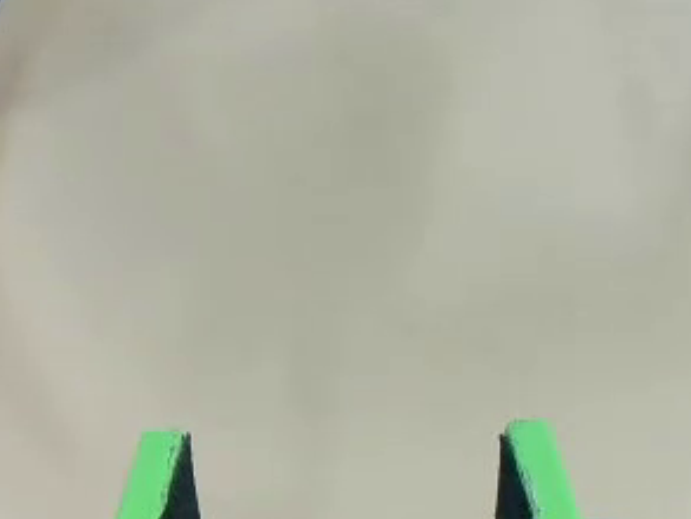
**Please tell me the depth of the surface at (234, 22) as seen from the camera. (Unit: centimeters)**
60.7

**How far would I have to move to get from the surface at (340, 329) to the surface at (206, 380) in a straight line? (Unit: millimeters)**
82

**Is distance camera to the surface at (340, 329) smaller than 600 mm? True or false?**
True

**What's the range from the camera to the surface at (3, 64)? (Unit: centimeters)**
59.0

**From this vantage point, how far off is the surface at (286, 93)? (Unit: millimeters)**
575

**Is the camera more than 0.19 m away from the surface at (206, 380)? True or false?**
True

